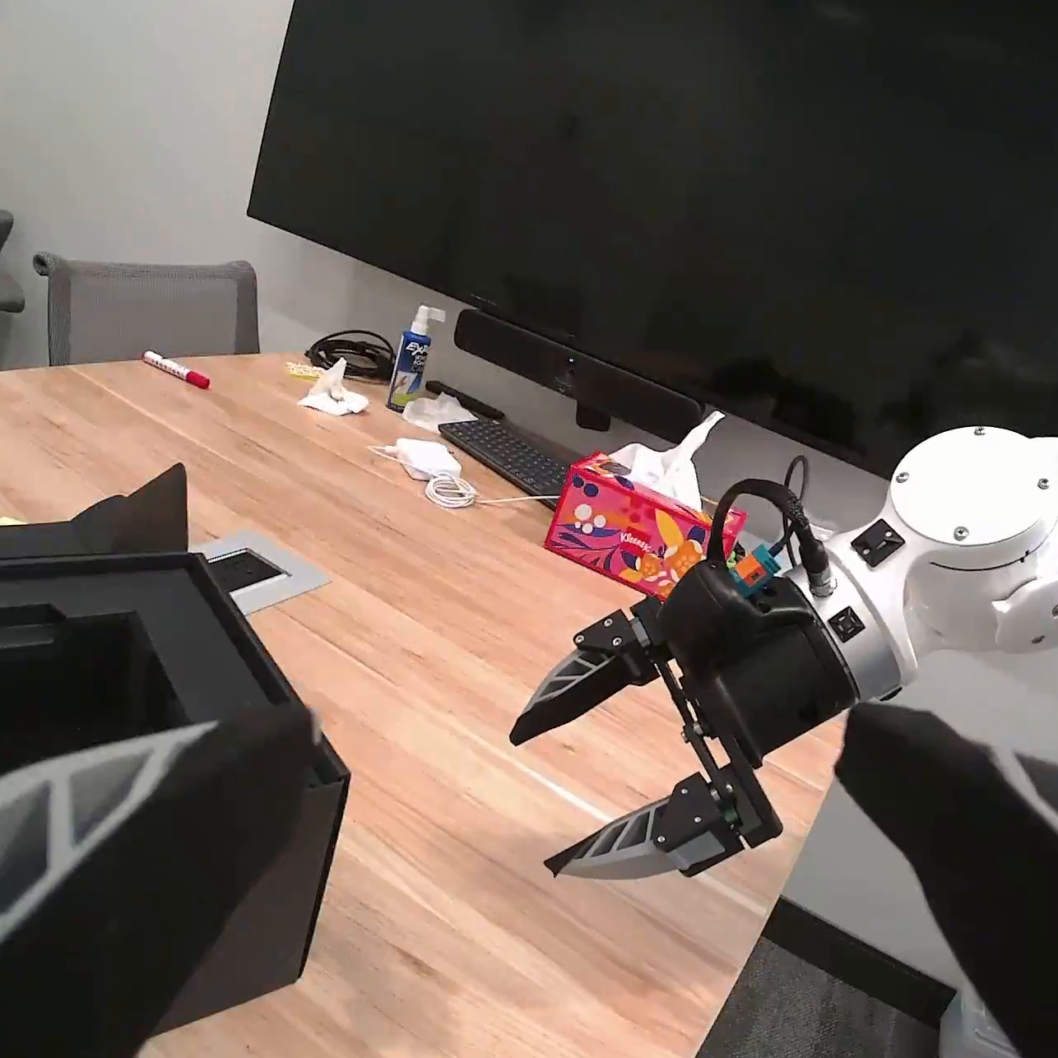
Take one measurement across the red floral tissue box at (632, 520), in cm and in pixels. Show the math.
Real size ≈ 12.5 cm
Opposite edges: (607, 576), (647, 489)
Size in the image = sqrt((647 - 607)^2 + (576 - 489)^2) = 96 px
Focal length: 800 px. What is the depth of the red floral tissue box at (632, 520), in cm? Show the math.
Depth = focal length * real size / size in the image = 800 * 12.5 / 96 = 104.2 cm
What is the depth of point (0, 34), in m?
2.031
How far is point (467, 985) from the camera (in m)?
0.444
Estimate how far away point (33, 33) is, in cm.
196.1
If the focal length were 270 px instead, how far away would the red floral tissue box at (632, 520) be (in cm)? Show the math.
Depth = focal length * real size / size in the image = 270 * 12.5 / 96 = 35.2 cm
